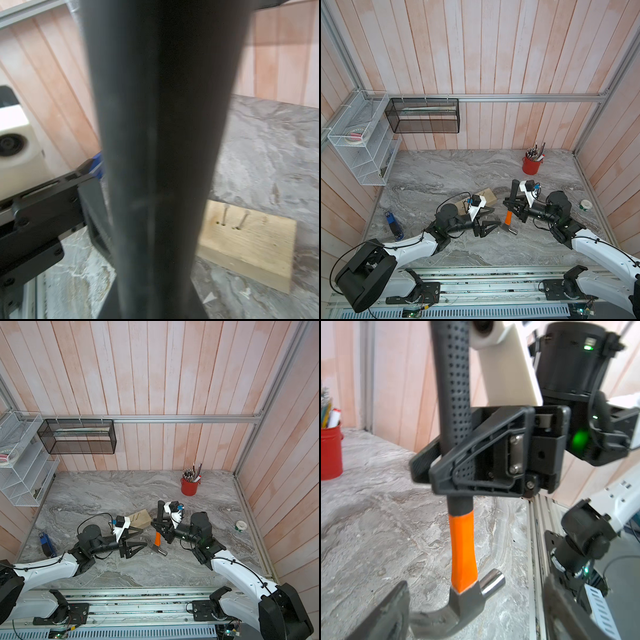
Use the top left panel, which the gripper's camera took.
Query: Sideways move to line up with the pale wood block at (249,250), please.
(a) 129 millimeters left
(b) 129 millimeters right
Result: b
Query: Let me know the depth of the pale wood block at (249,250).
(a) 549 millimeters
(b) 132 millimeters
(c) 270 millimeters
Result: c
